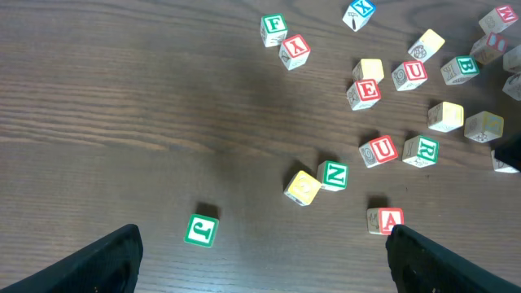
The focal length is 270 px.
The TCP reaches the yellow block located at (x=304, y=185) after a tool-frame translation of 4.9 cm right, 10.4 cm down and 18.6 cm forward.
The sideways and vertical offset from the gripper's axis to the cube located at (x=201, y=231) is 6.6 cm left and 13.5 cm down.
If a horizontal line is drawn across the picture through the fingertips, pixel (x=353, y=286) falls below it.
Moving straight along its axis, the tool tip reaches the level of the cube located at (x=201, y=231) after 14.5 cm.
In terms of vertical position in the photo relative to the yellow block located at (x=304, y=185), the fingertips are further down.
